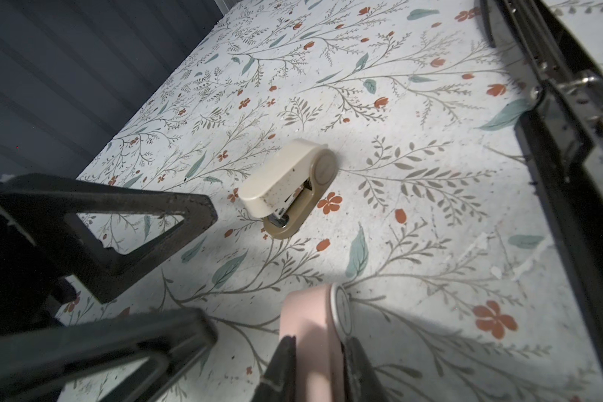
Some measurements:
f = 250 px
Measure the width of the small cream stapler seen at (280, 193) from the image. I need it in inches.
1.6 in.
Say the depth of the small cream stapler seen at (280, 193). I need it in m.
0.152 m.
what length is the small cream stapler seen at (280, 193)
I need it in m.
0.062 m.
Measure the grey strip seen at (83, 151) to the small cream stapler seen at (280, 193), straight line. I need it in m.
0.493 m.
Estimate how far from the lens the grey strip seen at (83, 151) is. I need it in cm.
44.1 cm.
